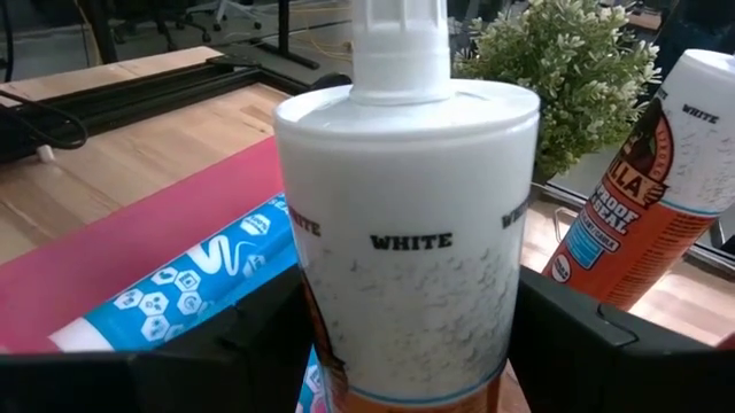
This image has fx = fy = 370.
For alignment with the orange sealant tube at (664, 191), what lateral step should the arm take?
Maybe 0.116 metres right.
